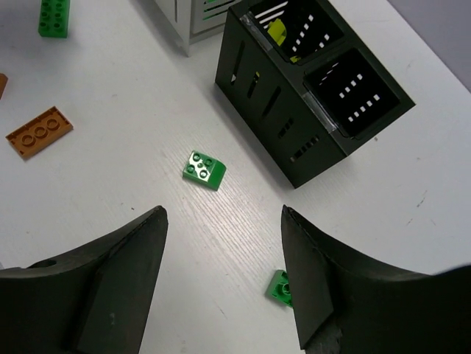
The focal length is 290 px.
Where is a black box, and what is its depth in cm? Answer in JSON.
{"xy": [314, 95], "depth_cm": 27.3}
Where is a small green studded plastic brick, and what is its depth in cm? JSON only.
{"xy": [203, 169], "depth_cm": 35.3}
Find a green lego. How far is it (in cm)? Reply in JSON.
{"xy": [59, 12], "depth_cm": 37.9}
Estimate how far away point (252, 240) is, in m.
0.36
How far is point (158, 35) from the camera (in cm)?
41.1
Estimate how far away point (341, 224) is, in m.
0.39
